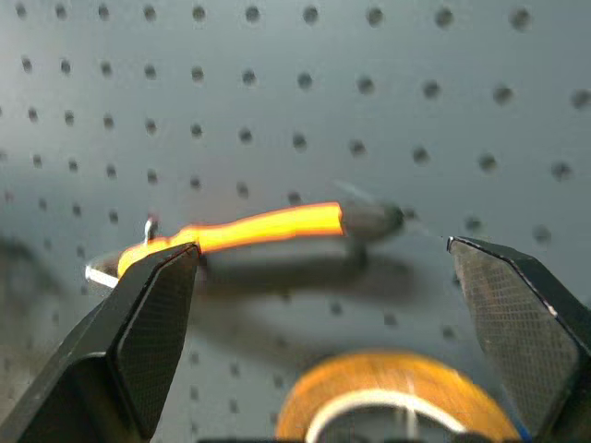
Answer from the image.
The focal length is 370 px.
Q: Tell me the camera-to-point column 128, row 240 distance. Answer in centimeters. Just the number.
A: 19.1
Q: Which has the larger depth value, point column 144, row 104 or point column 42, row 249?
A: point column 42, row 249
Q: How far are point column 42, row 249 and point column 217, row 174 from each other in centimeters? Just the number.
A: 12.6
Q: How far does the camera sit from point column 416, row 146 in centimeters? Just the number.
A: 14.2
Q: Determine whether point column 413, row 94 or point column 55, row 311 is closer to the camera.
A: point column 413, row 94
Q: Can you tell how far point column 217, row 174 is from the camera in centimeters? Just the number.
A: 16.8
